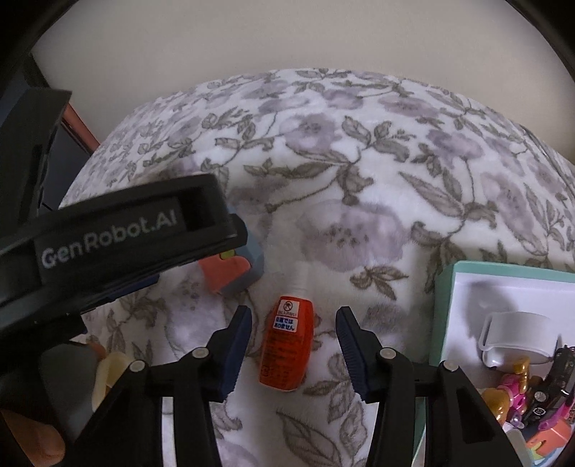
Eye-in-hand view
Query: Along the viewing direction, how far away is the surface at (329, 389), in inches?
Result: 4.4
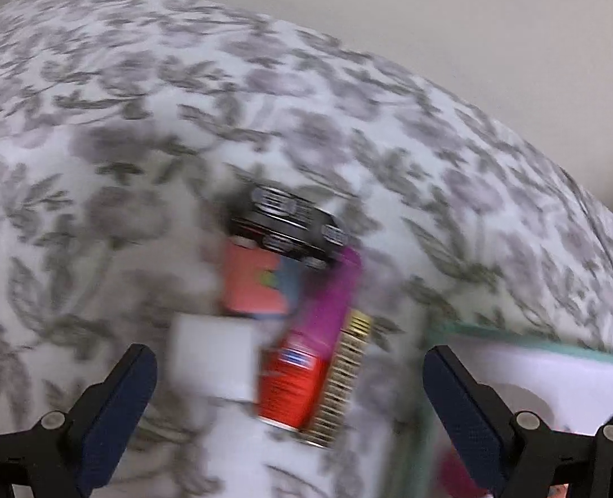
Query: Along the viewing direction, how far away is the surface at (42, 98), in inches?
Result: 9.7
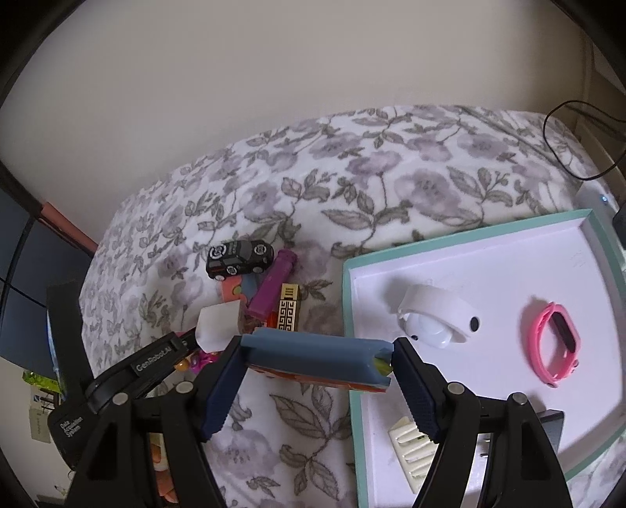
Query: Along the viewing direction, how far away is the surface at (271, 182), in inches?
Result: 12.6
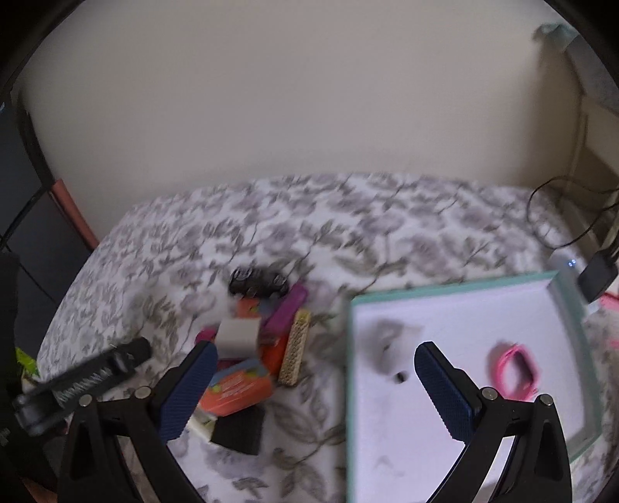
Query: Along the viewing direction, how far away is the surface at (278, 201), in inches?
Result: 17.3
